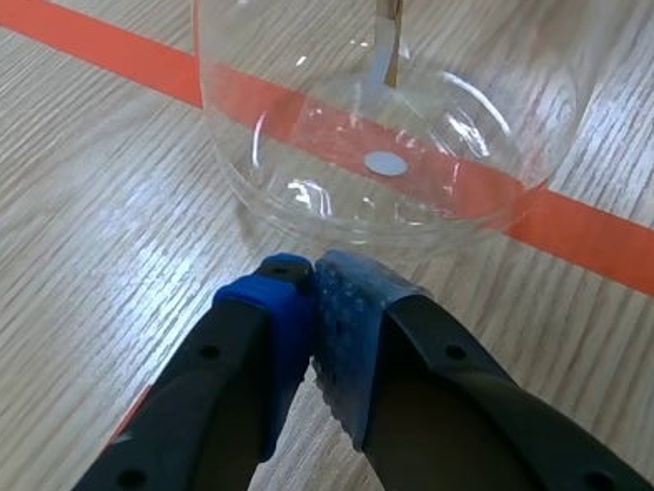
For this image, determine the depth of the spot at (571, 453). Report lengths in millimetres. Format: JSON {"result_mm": 90}
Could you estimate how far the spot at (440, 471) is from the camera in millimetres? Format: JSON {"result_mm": 109}
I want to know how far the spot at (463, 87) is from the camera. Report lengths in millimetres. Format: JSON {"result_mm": 209}
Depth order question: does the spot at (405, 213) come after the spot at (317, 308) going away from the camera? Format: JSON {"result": true}
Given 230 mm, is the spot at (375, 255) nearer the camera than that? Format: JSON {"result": true}
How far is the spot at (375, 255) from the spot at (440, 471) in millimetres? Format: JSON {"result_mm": 73}
